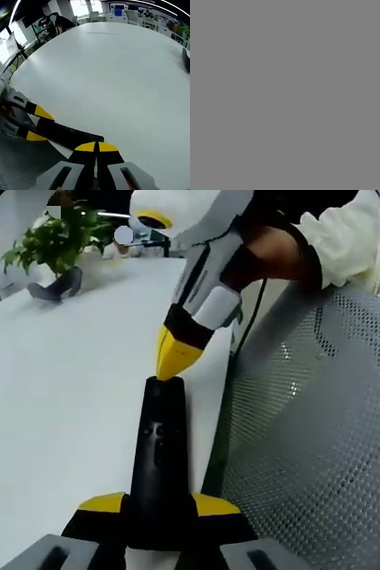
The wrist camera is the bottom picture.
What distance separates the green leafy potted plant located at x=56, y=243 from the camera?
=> Approximately 14.7 in.
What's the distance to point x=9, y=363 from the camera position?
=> About 8.4 in from the camera.
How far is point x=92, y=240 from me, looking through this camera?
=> Approximately 17.6 in.
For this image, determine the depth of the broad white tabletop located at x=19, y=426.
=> Depth: 5.4 in.
